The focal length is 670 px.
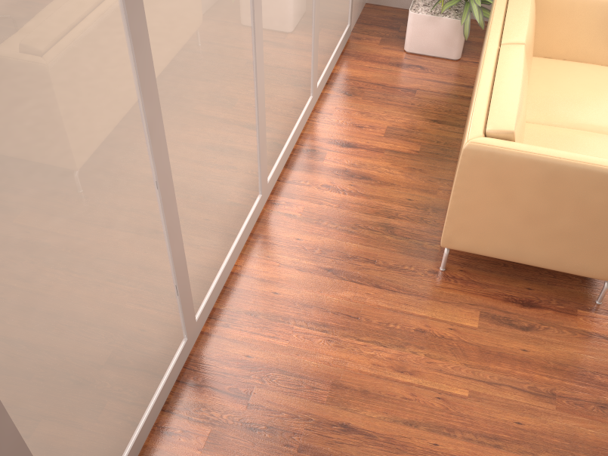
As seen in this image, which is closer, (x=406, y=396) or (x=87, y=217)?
(x=87, y=217)

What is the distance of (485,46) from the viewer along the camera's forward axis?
3.50 metres

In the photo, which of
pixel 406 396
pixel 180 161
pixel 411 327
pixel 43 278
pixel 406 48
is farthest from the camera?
pixel 406 48

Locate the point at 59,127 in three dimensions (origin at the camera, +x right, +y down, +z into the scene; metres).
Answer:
(-0.61, -0.25, 1.70)

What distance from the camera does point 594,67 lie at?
4.11 meters

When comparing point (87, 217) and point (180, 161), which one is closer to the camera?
point (87, 217)

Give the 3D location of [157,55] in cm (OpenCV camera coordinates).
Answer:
(-46, -54, 215)

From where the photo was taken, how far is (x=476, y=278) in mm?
3379

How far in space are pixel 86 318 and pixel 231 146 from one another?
1.23 meters

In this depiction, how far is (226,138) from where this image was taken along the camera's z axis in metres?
2.92

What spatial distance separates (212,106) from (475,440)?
173 centimetres

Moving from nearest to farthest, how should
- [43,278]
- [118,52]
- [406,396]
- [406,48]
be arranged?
[43,278] < [118,52] < [406,396] < [406,48]

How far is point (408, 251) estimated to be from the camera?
3.52 m

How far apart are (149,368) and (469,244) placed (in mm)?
1622

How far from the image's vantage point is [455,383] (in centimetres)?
291

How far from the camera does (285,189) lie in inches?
152

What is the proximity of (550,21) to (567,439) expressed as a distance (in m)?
2.58

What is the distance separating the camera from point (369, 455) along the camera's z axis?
2651 millimetres

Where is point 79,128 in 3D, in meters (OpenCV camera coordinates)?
(-0.59, -0.26, 1.79)

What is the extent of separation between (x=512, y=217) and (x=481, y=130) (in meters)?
0.43

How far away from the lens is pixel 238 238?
3.39 m

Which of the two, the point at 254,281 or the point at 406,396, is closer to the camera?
the point at 406,396

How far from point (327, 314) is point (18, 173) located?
73.7 inches
